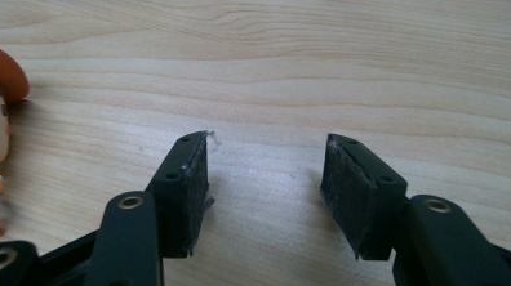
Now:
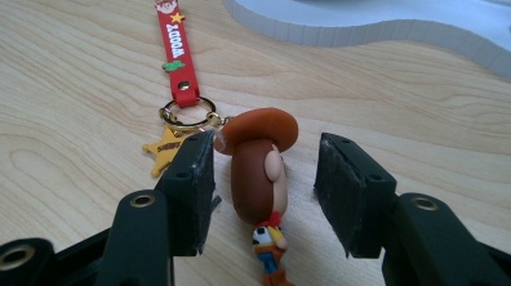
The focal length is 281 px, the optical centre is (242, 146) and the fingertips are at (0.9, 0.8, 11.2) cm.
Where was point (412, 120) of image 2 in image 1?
[182, 42]
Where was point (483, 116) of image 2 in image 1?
[248, 27]
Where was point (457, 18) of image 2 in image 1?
out of view
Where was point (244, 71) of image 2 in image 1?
[12, 22]
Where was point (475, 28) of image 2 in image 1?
out of view
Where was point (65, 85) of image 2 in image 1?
out of view
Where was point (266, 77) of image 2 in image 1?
[37, 25]
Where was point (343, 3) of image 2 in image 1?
out of view
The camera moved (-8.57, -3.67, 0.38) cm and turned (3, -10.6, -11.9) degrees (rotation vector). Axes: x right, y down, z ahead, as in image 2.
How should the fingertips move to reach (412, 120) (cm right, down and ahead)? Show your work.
Match in image 1: (182, 42)
Lens distortion: small
Corrected for the turn = (182, 42) rotated by (-3, 10.6, 11.9) degrees = (255, 55)
Parallax in x = 255 - 412 = -157 px
Pixels from centre = 255 - 242 = 13 px
Depth = (focal length * move right - pixels from centre * move ahead) / parallax = (281 * (-8.57) - 13 * 0.38) / (-157) = (-2408.17 - 4.94) / (-157) = -2413.11 / (-157) = 15.4 cm
Right of the camera = (x - centre x) * depth / focal length = (412 - 242) * 15.4 / 281 = 9.3 cm
Down from the camera = (y - centre y) * depth / focal length = (120 - 146) * 15.4 / 281 = -1.4 cm
From the fingertips = (right, down, depth) - fingertips = (9.3, -1.4, 15.4) - (0.9, 0.8, 11.2) = (8.4, -2.2, 4.2) cm
Between the fingers? no
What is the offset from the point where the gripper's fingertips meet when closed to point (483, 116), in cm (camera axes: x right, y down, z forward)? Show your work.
Match in image 1: (248, 27)
Lens distortion: small
Corrected for the turn = (248, 27) rotated by (-3, 10.6, 11.9) degrees = (323, 50)
Parallax in x = 323 - 483 = -160 px
Pixels from centre = 323 - 242 = 81 px
Depth = (focal length * move right - pixels from centre * move ahead) / parallax = (281 * (-8.57) - 81 * 0.38) / (-160) = (-2408.17 - 30.78) / (-160) = -2438.95 / (-160) = 15.2 cm
Right of the camera: about 13.2 cm
Down from the camera: about -1.6 cm
From the fingertips = (right, down, depth) - fingertips = (13.2, -1.6, 15.2) - (0.9, 0.8, 11.2) = (12.3, -2.4, 4.0) cm
Between the fingers? no
